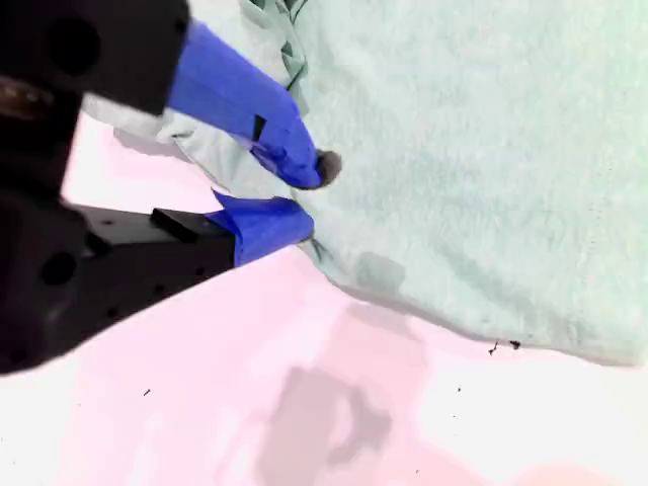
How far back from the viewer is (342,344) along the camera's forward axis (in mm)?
139

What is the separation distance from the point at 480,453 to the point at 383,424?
0.030 meters

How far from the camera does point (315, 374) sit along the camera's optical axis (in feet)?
0.470

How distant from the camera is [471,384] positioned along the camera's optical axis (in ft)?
0.370

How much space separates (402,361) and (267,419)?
0.059 metres

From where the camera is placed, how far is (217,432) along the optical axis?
155 mm

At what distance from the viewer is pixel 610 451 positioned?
9.3 cm

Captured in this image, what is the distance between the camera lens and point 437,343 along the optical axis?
120 mm

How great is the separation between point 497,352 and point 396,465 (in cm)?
4.7

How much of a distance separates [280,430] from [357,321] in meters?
0.051

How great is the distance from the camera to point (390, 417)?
0.125 metres

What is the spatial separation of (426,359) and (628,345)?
5.1 centimetres

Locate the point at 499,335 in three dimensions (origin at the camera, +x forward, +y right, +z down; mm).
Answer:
(106, 46, 23)

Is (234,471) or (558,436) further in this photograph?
(234,471)

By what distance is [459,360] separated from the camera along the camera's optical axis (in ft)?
0.379

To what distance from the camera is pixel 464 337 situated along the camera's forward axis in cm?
11.5

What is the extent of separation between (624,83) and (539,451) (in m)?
0.097

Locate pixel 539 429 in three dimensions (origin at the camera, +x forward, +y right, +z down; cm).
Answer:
(10.2, 5.5, 4.7)

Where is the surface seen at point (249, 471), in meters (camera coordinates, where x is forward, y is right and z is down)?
(0.146, -0.029, 0.082)

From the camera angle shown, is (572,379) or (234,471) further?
(234,471)

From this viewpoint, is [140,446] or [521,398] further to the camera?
[140,446]
